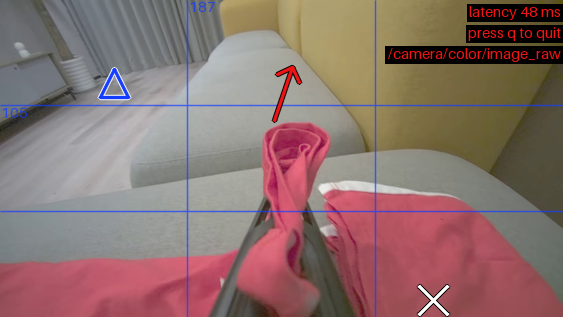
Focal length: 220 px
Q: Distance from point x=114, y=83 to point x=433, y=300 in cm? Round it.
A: 356
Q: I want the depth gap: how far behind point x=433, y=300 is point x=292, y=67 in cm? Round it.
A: 72
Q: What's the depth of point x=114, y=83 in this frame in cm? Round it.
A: 265
